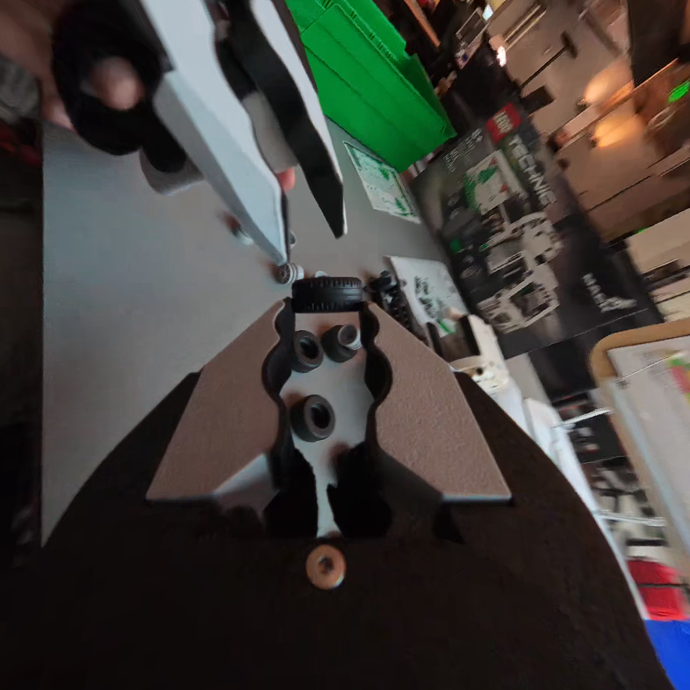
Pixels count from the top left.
[request] Can you tell me which is farther away, the spot at column 303, row 247 or the spot at column 229, row 175?
[reply] The spot at column 303, row 247
[request] What is the Euclidean distance between the spot at column 446, row 411 and the spot at column 120, row 143?
[reply] 15.9 cm
[request] Is the spot at column 446, row 411 farther from the camera than the spot at column 564, row 231?
[reply] No
[request] Ranking the spot at column 447, row 79 and the spot at column 531, row 232 by distance from the camera, which comes out farther?
[reply] The spot at column 447, row 79
[request] How far do you reckon the spot at column 564, row 231 is from the spot at column 531, row 232?
[reply] 4.0 cm
[request] Find the real distance, not the image one, between the spot at column 229, row 175 and the spot at column 447, row 79.
[reply] 513.8 cm
[request] For this image, determine the depth of the spot at column 120, row 143.
[reply] 12.8 cm
